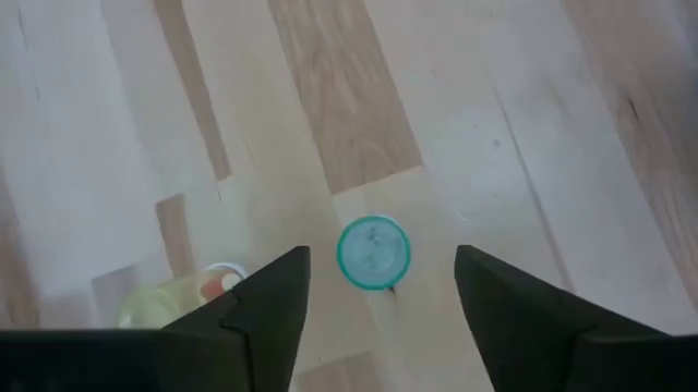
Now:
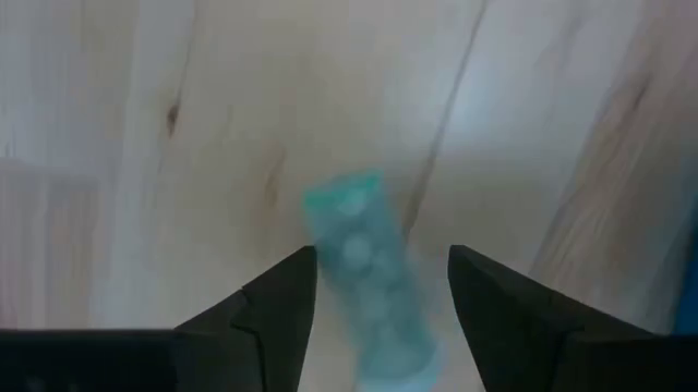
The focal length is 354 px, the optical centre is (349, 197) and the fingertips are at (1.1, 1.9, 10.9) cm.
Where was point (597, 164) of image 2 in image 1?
[645, 156]
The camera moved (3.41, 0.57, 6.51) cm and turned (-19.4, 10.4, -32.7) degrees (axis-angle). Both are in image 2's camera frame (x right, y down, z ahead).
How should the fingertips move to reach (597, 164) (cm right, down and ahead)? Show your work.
In image 1: (645, 156)
Lens distortion: small, but there's too little parallax to triangulate reliably
Depth by eye ~ 10.9 cm
Right of the camera = (x - centre x) * depth / focal length = (597 - 349) * 10.9 / 354 = 7.6 cm
Down from the camera = (y - centre y) * depth / focal length = (164 - 197) * 10.9 / 354 = -1.0 cm
Offset = (right, down, depth) - fingertips = (7.6, -1.0, 10.9) - (1.1, 1.9, 10.9) = (6.5, -2.9, 0.0) cm
If I closed now, would that point be between the fingertips? no
